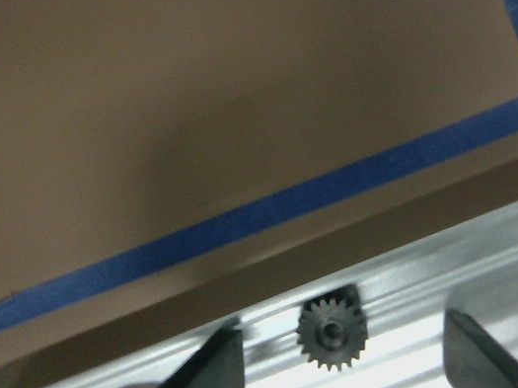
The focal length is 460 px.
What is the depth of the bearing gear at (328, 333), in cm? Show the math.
Actual size: about 2.2 cm
Endpoints: (298, 333), (367, 333)
Size in pixels = 367 - 298 = 69 px
Distance from the camera = focal length * actual size / size in pixels = 460 * 2.2 / 69 = 14.7 cm
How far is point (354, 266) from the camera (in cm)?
14.3
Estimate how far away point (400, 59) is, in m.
0.148
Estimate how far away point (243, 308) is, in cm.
15.6
